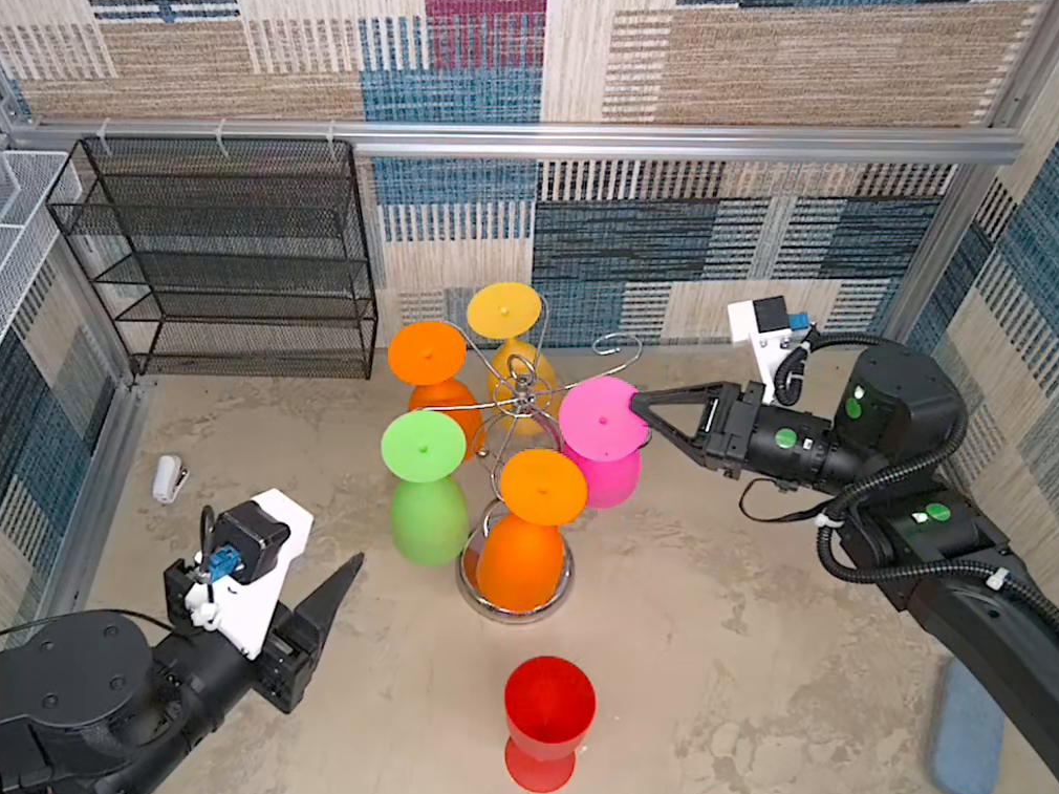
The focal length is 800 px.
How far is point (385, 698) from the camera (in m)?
0.897
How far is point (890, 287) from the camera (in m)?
1.198
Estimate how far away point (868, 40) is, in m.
0.904
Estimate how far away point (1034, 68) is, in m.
0.907
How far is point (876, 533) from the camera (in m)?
0.554
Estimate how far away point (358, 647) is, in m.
0.940
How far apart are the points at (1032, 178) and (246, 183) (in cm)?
96.1
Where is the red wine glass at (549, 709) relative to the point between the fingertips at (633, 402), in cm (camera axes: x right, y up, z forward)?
-6.1, -30.3, 11.8
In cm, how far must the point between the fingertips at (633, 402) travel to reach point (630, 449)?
4.0
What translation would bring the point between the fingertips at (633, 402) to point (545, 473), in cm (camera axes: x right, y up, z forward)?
-7.4, -6.1, 1.0
